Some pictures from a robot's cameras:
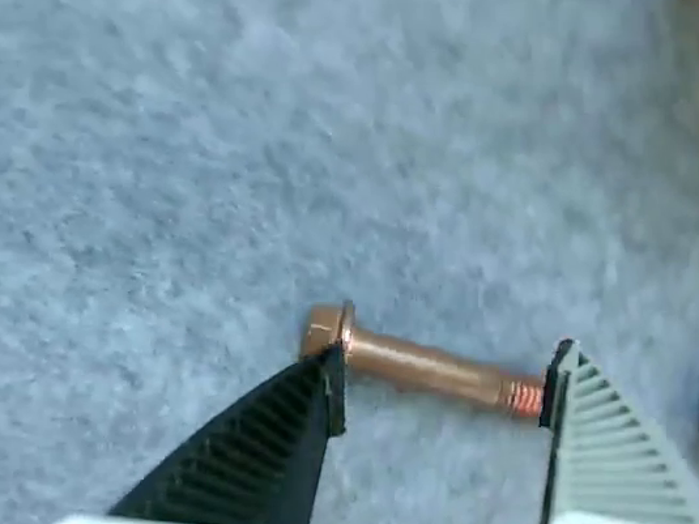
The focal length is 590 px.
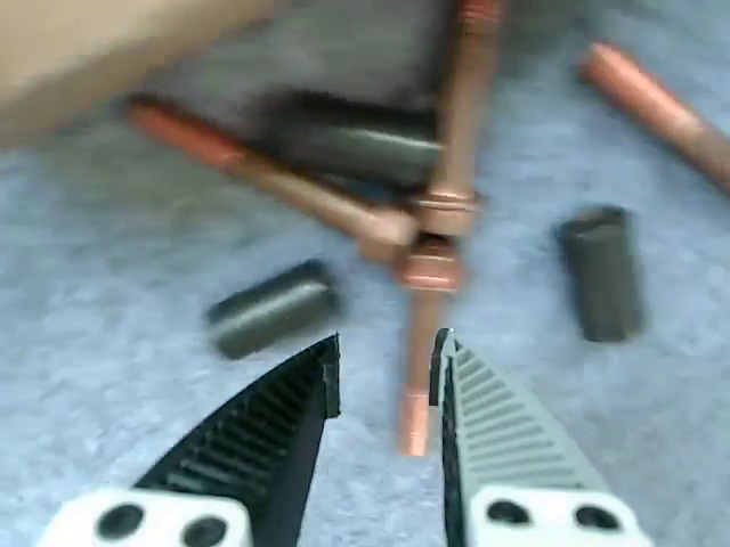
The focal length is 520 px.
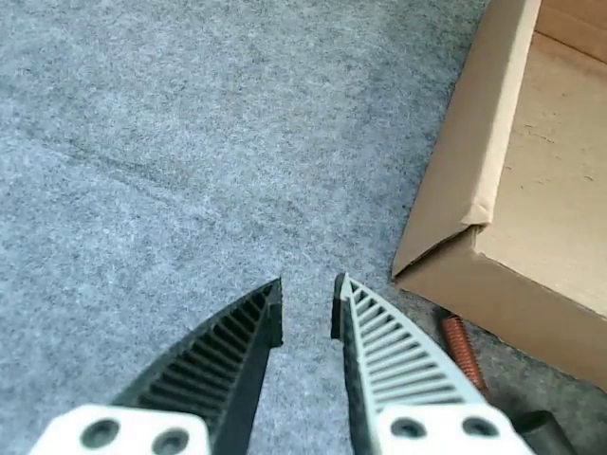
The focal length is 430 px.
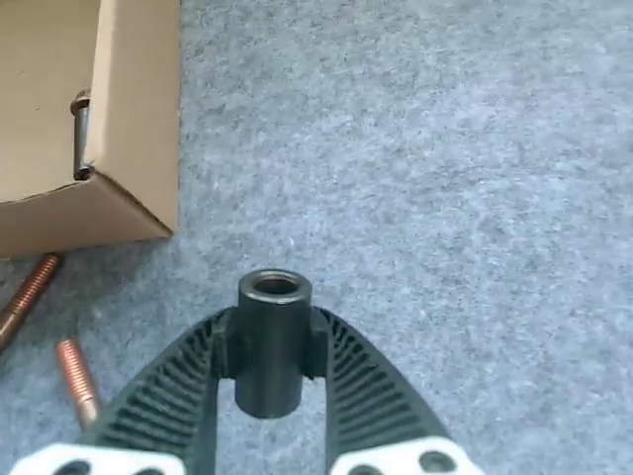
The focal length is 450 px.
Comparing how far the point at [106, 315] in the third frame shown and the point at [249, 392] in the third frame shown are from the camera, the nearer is the point at [249, 392] in the third frame shown.
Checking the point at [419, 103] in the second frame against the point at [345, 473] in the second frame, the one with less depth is the point at [419, 103] in the second frame.
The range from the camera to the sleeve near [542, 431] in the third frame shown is 14.9 centimetres.
